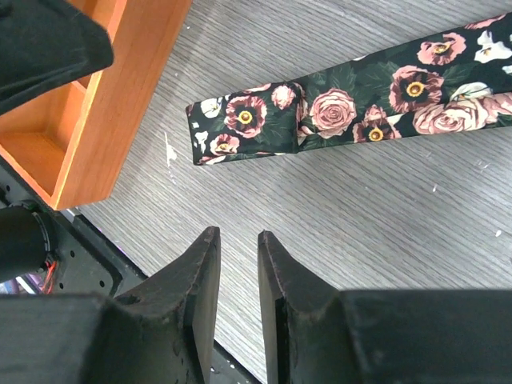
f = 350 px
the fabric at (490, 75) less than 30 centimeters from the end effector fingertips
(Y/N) Y
